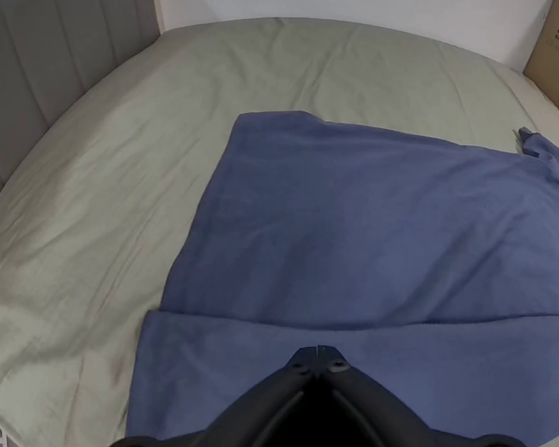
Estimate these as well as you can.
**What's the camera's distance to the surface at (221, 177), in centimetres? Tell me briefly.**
The surface at (221, 177) appears at a camera distance of 27.8 cm.

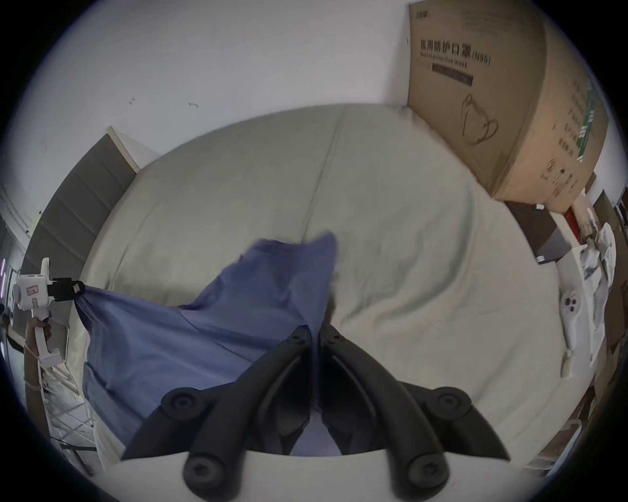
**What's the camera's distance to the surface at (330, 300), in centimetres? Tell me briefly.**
The surface at (330, 300) appears at a camera distance of 22.1 cm.

